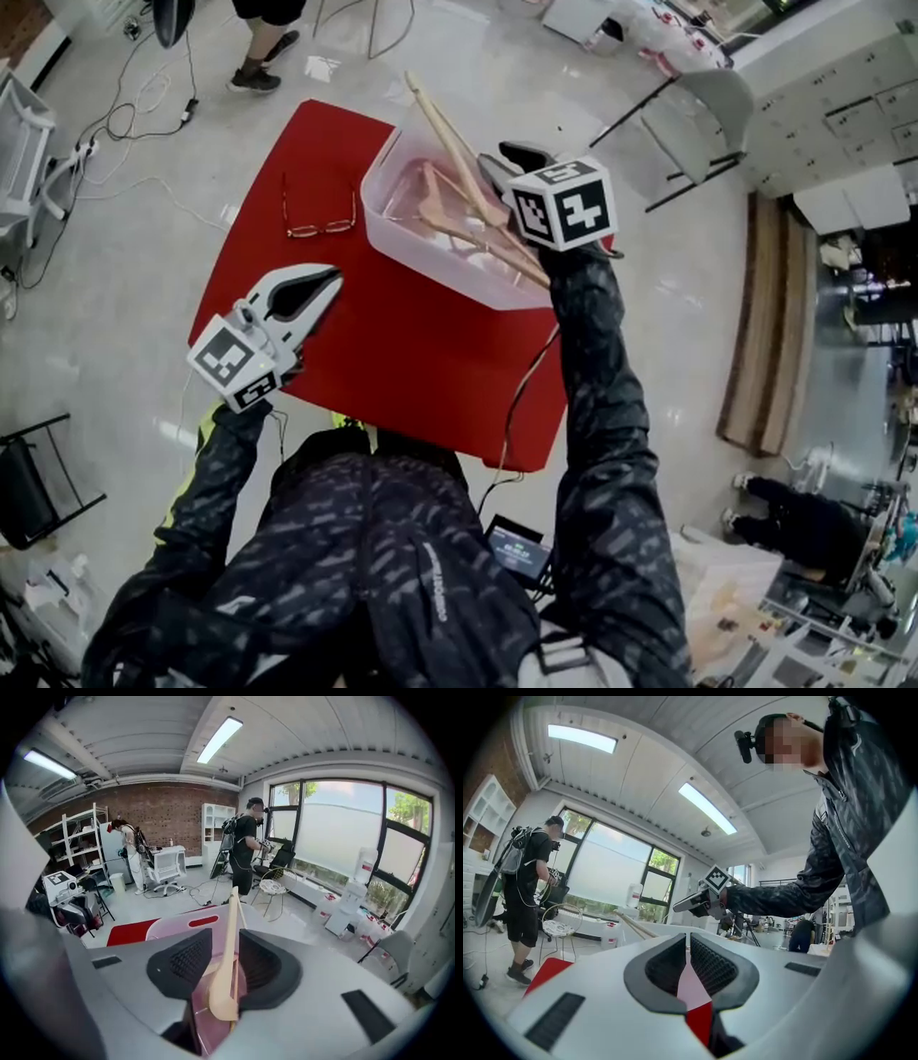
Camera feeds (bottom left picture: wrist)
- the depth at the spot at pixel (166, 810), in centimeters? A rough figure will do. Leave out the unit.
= 251
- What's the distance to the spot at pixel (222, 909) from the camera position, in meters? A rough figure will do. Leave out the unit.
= 0.27
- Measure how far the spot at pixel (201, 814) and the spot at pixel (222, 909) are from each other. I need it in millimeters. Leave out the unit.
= 3477
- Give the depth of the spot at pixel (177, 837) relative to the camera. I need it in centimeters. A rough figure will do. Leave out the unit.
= 296
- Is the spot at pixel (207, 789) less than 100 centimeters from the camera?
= no
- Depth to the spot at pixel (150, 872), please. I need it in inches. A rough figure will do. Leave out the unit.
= 72
